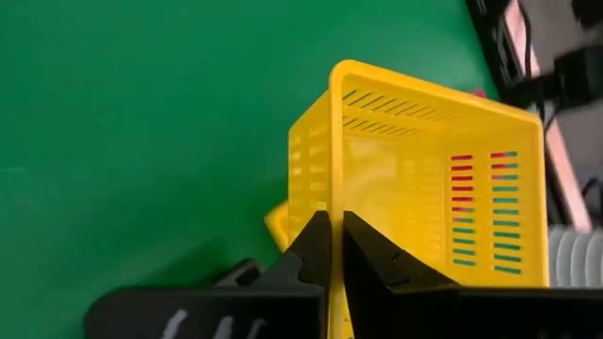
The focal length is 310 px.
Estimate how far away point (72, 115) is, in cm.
23.1
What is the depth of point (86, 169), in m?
0.23
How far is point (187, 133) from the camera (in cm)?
27.1
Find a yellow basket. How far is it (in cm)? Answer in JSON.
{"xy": [415, 154], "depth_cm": 20.3}
